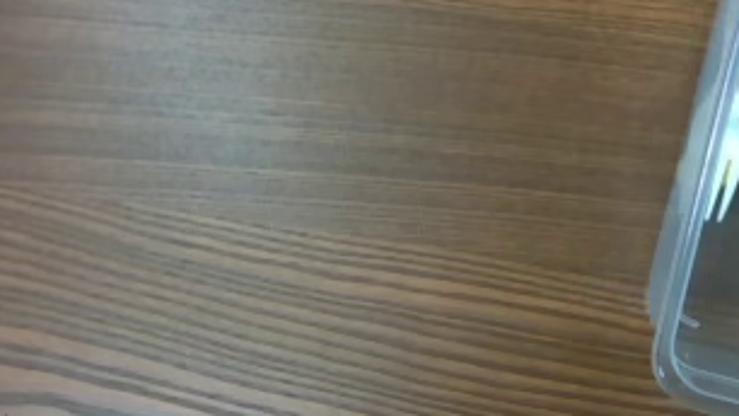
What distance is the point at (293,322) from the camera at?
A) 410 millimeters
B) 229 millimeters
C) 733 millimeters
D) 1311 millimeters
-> A
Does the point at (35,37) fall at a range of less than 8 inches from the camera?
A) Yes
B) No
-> B
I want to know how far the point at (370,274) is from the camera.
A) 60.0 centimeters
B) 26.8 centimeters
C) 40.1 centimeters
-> C
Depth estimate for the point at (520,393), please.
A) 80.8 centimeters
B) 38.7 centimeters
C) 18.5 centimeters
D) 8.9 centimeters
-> B
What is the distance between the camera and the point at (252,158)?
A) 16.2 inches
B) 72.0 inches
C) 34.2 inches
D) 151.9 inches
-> A
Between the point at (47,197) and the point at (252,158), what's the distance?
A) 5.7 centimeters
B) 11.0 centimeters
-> B
